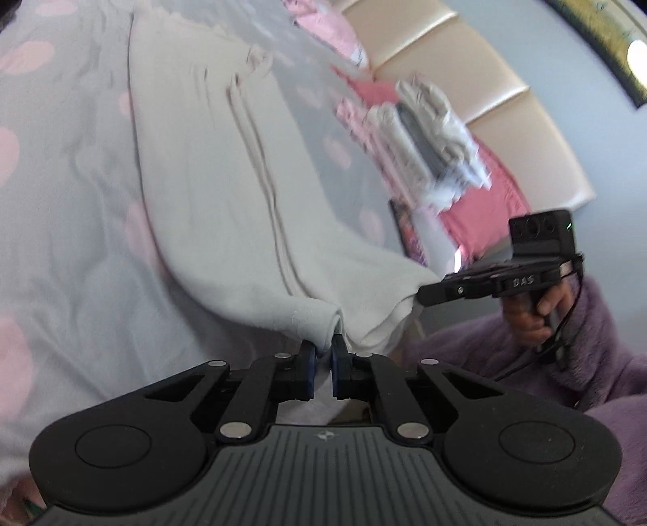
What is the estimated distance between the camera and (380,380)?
0.287ft

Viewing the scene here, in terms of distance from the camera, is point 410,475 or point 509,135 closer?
point 410,475

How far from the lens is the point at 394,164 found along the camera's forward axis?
1.957 feet

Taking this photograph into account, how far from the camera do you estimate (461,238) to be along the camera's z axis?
789mm

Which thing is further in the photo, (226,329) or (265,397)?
(226,329)

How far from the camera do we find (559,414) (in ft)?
0.17

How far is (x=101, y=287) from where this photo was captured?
0.512 ft

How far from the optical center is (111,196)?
0.18m

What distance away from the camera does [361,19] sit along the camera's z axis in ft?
3.63

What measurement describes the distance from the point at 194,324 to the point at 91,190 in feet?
0.43

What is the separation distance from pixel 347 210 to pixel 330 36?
967 mm

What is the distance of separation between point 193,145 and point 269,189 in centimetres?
8.6

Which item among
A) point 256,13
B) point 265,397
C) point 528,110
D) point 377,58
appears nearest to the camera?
point 265,397

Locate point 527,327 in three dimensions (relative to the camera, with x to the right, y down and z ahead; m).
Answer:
(0.214, 0.062, 0.267)

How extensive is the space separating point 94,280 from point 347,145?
1.637 feet

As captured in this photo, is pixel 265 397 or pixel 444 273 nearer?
pixel 265 397

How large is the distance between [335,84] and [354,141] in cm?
26.0

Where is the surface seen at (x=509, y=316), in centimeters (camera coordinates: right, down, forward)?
(19.9, 5.1, 28.4)

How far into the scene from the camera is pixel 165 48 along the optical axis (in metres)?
0.28

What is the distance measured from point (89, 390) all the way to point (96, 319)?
0.04m

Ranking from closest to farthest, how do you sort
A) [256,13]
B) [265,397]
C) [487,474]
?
[487,474], [265,397], [256,13]

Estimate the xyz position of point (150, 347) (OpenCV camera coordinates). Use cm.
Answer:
(-11.4, 5.0, 16.8)

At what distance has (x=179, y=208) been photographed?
21.1 cm
